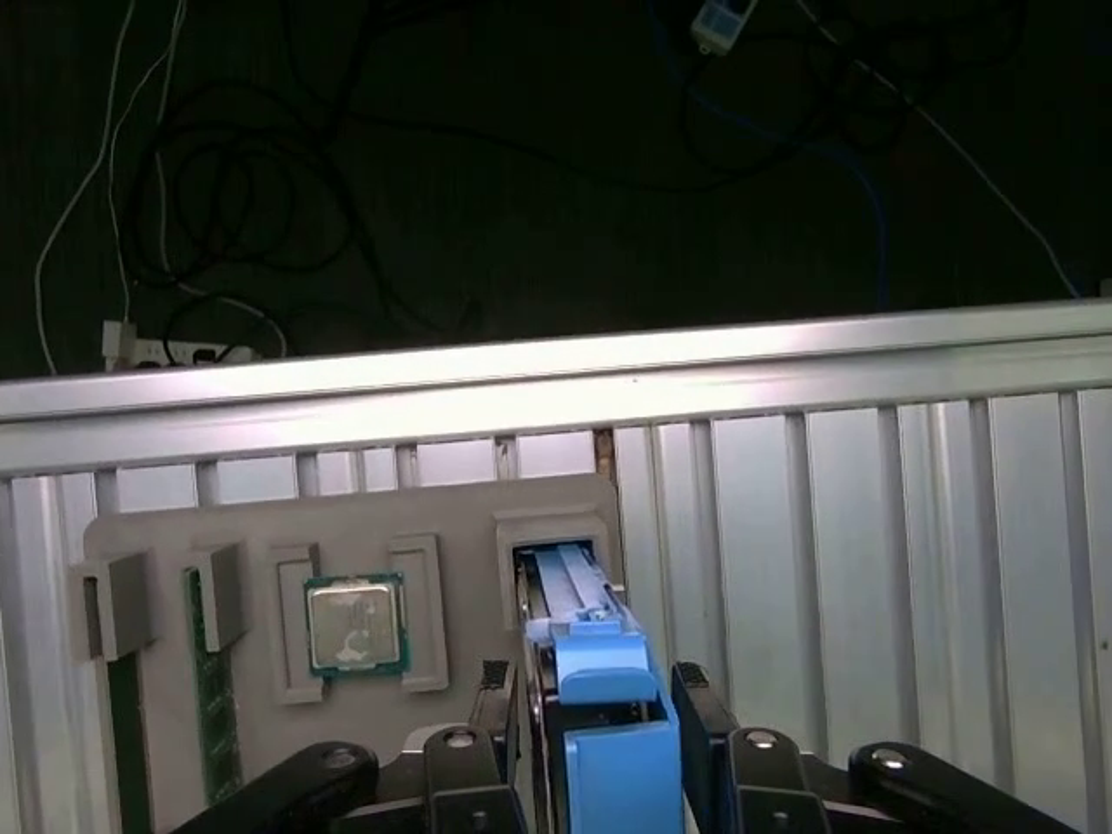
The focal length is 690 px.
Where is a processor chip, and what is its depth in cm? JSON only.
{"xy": [357, 628], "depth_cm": 25.4}
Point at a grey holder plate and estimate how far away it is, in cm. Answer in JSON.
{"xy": [263, 556], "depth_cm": 26.1}
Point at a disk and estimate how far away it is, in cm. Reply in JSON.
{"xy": [600, 697], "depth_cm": 12.5}
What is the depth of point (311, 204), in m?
1.085
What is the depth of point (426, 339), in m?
1.092
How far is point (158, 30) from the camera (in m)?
1.076
